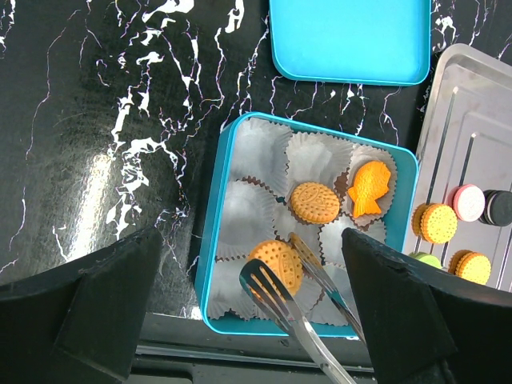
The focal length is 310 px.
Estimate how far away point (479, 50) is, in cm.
37.7
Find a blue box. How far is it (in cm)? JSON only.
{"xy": [228, 324], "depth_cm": 26.9}
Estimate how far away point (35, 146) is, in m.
0.255
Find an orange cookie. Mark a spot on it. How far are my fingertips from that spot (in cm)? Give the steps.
Where the fingertips would meet: pixel (253, 235), depth ≈ 14.9 cm
Orange cookie: pixel (315, 203), depth ≈ 29.7 cm
Forward = object depth − fingertip depth = 29.7 − 14.9 = 14.8 cm
Right of the fingertips ≈ 5.7 cm
Down from the fingertips ≈ -1.1 cm
Distance = √(forward² + right² + down²) = √(14.8² + 5.7² + (-1.1)²) = 15.9 cm
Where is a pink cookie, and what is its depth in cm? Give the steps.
Location: (468, 199)
Edges: (460, 219), (477, 186)
Apparent size = √((477 − 460)² + (219 − 186)²) = 37 px
Physical size ≈ 4.6 cm
Depth = focal length × physical size / apparent size = 310 × 4.6 / 37 = 38.5 cm
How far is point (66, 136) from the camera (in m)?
0.260
